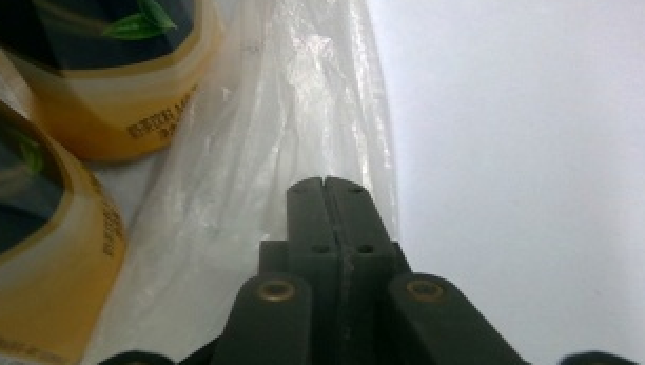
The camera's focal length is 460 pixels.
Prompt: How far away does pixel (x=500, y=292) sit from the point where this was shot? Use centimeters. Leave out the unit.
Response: 11.3

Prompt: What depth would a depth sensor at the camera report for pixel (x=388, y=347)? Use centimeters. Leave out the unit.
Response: 7.5

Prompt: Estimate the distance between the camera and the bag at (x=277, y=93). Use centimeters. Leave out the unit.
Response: 12.1

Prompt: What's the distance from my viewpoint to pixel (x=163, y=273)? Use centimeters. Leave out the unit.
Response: 9.3

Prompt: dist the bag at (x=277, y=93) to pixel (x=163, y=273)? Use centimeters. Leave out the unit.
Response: 5.5

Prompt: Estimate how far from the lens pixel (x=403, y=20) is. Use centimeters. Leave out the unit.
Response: 14.9

